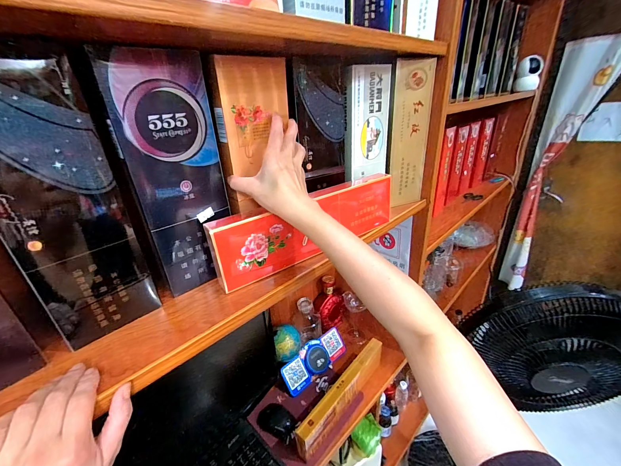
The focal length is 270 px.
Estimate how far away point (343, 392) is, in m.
0.67
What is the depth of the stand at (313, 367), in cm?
81.9
